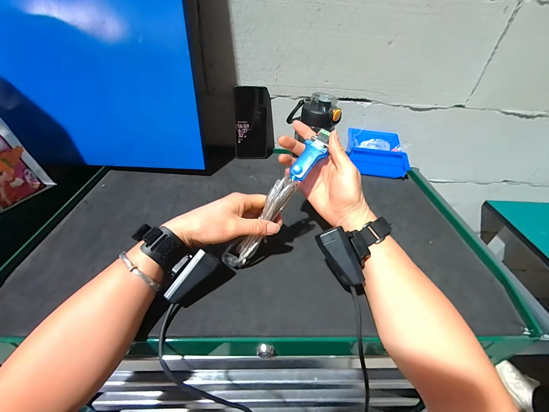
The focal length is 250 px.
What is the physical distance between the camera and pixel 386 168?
56.2cm

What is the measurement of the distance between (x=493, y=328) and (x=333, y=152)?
30.1 cm

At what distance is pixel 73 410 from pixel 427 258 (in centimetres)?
47.5

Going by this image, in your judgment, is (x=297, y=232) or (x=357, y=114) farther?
(x=357, y=114)

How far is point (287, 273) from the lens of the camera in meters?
0.360

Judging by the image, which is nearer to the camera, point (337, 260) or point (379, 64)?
point (337, 260)

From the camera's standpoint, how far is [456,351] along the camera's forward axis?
23.4 centimetres

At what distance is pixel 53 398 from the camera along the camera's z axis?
21.4cm

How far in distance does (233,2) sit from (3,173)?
0.481 m

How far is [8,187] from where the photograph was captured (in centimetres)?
39.5

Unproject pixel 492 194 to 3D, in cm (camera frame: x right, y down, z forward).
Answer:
(66.8, -3.4, 76.1)

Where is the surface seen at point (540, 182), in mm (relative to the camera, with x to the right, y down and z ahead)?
(794, -71, 740)

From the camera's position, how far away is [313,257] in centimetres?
38.4

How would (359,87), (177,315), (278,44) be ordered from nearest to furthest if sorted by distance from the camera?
1. (177,315)
2. (278,44)
3. (359,87)

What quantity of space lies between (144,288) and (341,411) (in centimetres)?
52.0

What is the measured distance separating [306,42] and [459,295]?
521mm

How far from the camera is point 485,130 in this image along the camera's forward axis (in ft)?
2.071

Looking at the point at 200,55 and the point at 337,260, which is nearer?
the point at 337,260

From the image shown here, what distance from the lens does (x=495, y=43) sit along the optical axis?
513mm

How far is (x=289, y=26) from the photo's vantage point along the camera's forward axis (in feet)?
1.591

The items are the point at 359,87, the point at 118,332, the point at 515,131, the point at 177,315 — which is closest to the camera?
the point at 118,332

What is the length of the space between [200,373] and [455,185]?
2.676ft

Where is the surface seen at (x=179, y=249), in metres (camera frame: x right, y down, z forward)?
(-0.110, 0.051, 0.290)
